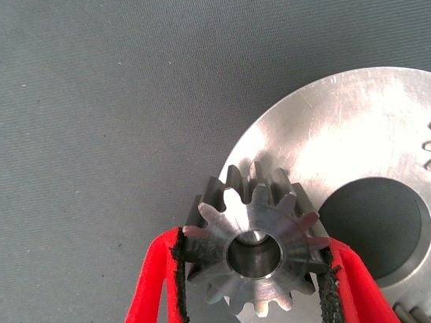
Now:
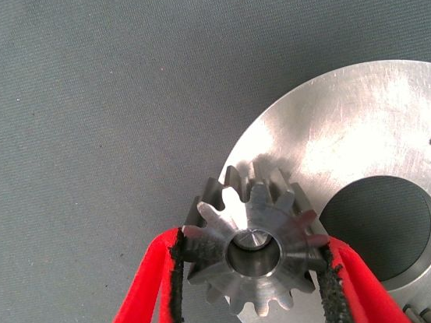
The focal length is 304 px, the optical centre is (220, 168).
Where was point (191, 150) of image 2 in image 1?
[194, 144]
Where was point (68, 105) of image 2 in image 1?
[74, 93]
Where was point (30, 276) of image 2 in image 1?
[25, 263]
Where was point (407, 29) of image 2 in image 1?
[407, 38]
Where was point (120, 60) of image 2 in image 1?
[129, 51]
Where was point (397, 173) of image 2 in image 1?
[390, 175]
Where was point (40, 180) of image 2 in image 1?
[42, 167]
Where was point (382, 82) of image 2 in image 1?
[379, 87]
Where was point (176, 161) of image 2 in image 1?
[179, 154]
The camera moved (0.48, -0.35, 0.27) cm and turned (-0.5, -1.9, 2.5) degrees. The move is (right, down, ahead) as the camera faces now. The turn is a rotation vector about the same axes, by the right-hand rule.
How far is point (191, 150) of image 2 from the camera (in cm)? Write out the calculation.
Same point in image 1: (194, 144)
Lens distortion: small
With the camera's turn undone = (194, 144) rotated by (0.5, 1.9, -2.5) degrees = (203, 142)
Shift in x = 203 - 191 = 12 px
Pixels from centre = 203 - 220 = -17 px
Depth = (focal length * move right - pixels from centre * move ahead) / shift = (304 * 0.48 - (-17) * 0.27) / 12 = (145.92 - (-4.59)) / 12 = 150.51 / 12 = 12.5 cm
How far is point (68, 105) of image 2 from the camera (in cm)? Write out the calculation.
Same point in image 1: (74, 93)
Lens distortion: small
With the camera's turn undone = (74, 93) rotated by (0.5, 1.9, -2.5) degrees = (83, 97)
Shift in x = 83 - 68 = 15 px
Pixels from centre = 83 - 220 = -137 px
Depth = (focal length * move right - pixels from centre * move ahead) / shift = (304 * 0.48 - (-137) * 0.27) / 15 = (145.92 - (-36.99)) / 15 = 182.91 / 15 = 12.2 cm
